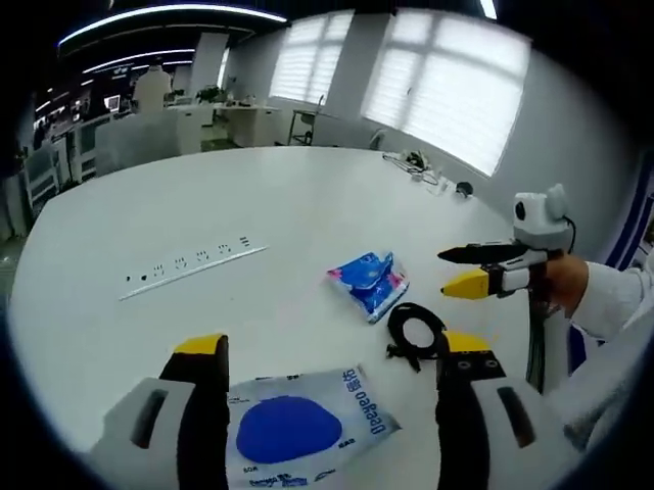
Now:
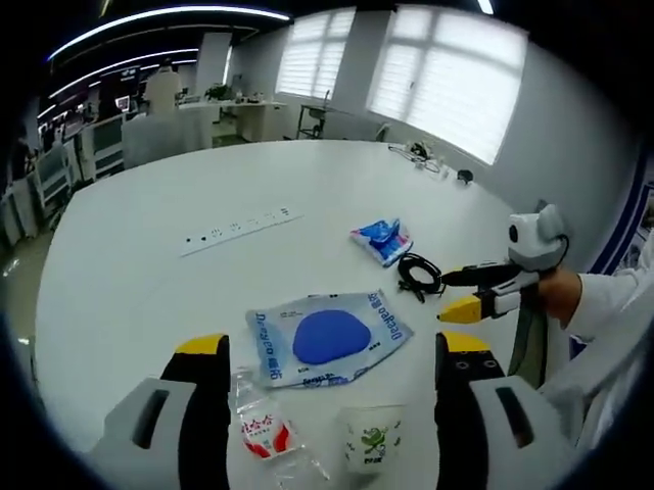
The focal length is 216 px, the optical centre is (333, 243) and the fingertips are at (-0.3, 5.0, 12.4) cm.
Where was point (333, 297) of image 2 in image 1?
[292, 379]
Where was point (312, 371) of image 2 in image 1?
[261, 470]
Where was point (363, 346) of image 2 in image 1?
[330, 443]
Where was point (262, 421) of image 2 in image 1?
out of view
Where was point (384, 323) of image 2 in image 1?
[363, 412]
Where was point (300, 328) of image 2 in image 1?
[246, 419]
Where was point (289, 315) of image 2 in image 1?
[232, 402]
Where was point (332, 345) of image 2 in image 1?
[288, 441]
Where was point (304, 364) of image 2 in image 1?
[251, 463]
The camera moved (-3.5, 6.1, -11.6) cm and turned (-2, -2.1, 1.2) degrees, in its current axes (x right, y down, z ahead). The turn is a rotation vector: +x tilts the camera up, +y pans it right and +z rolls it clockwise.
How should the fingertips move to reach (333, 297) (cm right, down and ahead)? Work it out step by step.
In image 1: (292, 379)
Lens distortion: too large to triangulate
Depth: about 32.5 cm
Right of the camera: about 0.1 cm
Down from the camera: about 8.3 cm
From the fingertips = (right, down, depth) - fingertips = (0.1, 8.3, 32.5) - (-0.3, 5.0, 12.4) = (0.4, 3.3, 20.1) cm
Would the fingertips close on that exact spot? no
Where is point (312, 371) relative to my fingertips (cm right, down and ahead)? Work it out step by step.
In image 1: (261, 470)
Lens distortion: too large to triangulate
Depth: about 23.3 cm
Right of the camera: about -2.6 cm
Down from the camera: about 15.8 cm
From the fingertips = (right, down, depth) - fingertips = (-2.6, 15.8, 23.3) - (-0.3, 5.0, 12.4) = (-2.3, 10.8, 10.9) cm
Would the fingertips close on that exact spot? no
